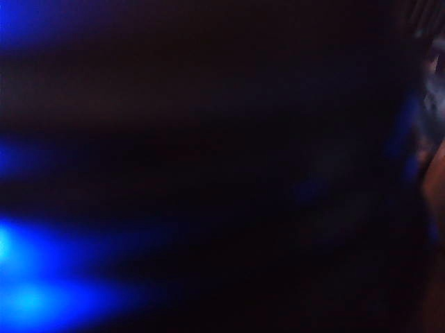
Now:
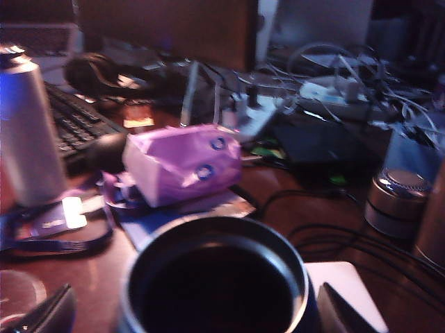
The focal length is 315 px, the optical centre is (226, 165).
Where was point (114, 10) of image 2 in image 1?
out of view
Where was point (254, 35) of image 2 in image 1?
out of view
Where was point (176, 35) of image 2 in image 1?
out of view
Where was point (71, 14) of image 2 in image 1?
out of view
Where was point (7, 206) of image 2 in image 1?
out of view
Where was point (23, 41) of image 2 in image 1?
out of view
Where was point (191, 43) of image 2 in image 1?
out of view
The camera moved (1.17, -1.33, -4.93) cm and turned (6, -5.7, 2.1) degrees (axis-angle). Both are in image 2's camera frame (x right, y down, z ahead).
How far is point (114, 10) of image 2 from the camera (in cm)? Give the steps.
Same point in image 1: out of view, so can't triangulate
Depth by eye: about 78.5 cm
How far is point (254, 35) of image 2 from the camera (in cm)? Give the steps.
Same point in image 1: out of view, so can't triangulate
Depth by eye: about 50.9 cm
